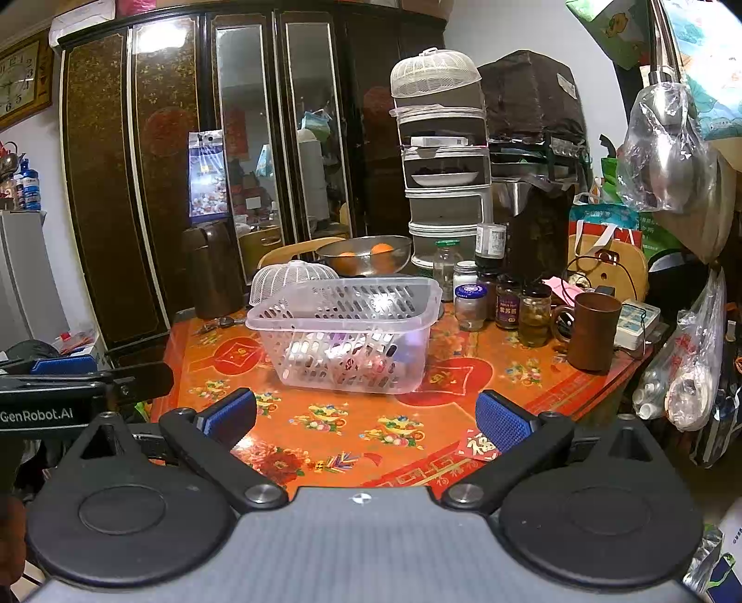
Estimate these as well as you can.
Query: How much is the width of the basket located at <343, 333>, in mm? Just the number.
Result: 266
Query: From where the camera stands, is the metal colander located at <271, 279> or the red packet located at <475, 446> closer?
Result: red packet
Query: Camera distance of the basket located at <343, 333>, in mm? Just the number.
Result: 470
